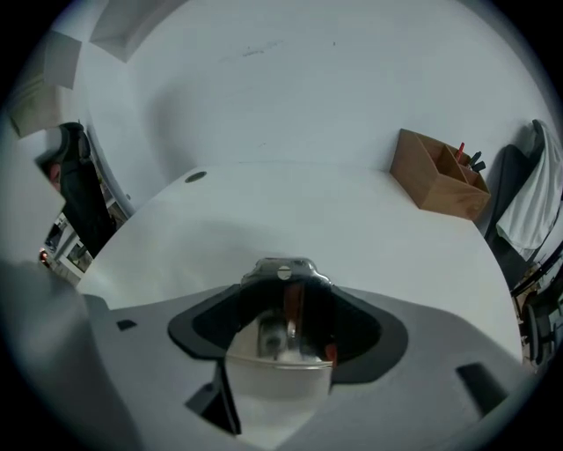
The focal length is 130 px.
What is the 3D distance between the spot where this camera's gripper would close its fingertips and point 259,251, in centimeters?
6.1

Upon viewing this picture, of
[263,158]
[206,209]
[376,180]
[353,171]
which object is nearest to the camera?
[206,209]

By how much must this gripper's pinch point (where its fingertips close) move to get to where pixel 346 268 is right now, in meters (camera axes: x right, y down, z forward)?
(0.078, -0.002, 0.028)

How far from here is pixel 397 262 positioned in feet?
0.424

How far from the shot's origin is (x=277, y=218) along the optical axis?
0.198 meters

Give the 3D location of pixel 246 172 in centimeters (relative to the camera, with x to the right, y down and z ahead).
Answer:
(-9.3, -13.0, 32.7)

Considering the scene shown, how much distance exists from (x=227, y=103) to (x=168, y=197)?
0.296 m

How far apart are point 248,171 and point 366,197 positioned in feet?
0.921

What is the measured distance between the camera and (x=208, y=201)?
25.0 cm

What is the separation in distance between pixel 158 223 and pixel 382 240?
1.306ft

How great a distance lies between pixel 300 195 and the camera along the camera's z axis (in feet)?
0.773

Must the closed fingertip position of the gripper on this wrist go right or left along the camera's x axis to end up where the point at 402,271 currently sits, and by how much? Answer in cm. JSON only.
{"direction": "right", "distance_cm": 14.8}

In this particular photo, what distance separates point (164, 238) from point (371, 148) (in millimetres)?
492

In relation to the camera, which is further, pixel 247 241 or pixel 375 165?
pixel 375 165

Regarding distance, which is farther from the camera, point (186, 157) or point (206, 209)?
point (186, 157)

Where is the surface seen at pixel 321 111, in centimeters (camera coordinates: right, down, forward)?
(9.0, -25.6, 24.8)

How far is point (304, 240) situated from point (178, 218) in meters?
0.240

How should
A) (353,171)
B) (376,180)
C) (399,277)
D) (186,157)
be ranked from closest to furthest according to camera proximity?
1. (399,277)
2. (376,180)
3. (353,171)
4. (186,157)

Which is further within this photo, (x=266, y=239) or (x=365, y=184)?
(x=365, y=184)

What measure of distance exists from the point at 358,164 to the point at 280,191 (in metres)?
0.239

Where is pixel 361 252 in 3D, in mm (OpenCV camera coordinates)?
(96, 37, 146)

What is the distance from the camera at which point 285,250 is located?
0.158 meters

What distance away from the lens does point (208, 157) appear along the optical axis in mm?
400

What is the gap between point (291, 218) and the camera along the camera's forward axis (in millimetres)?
196

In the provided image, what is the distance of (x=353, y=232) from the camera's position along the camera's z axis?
0.169 m

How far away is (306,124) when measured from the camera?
0.914ft
